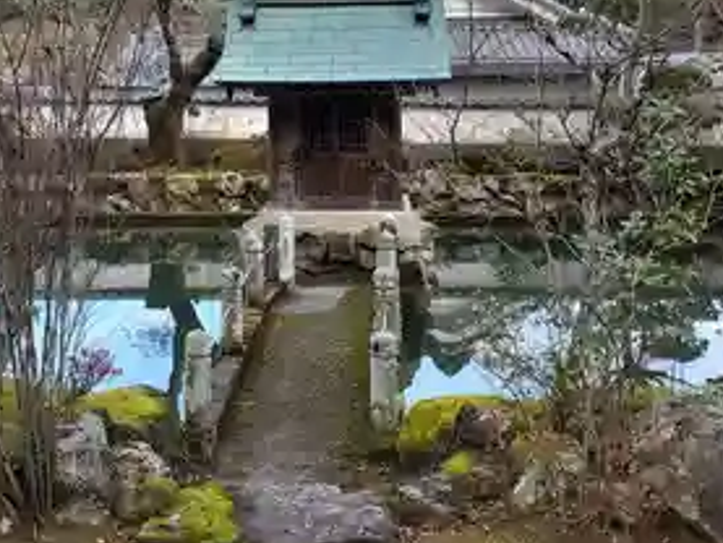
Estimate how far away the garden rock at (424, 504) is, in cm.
454.3
